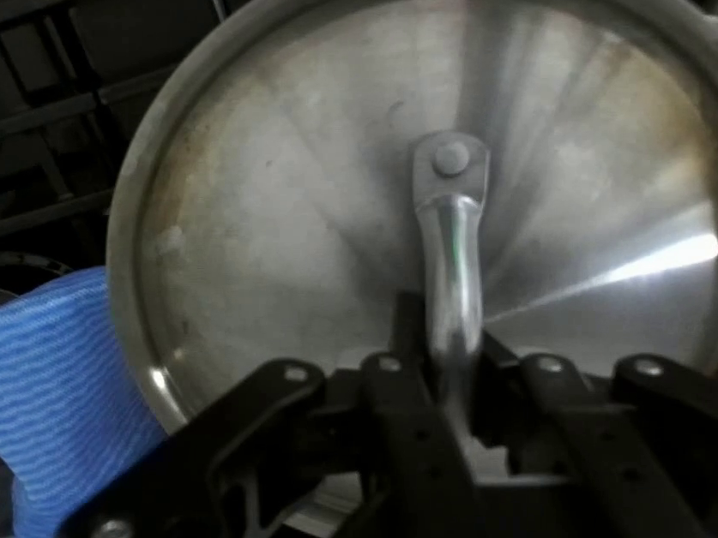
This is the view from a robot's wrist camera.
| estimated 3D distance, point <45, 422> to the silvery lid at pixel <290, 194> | 8 inches |
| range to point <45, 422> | 12 inches |
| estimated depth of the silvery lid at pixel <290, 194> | 7 inches |
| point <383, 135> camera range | 7 inches |
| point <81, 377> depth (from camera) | 12 inches |
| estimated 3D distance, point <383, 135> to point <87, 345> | 8 inches |
